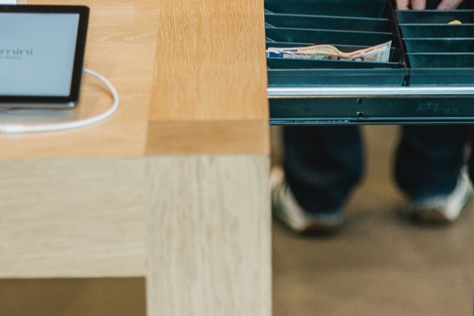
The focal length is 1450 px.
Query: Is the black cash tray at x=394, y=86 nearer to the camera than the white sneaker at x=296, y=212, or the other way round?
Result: the black cash tray
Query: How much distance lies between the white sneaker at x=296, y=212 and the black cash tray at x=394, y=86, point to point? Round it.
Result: roughly 107cm
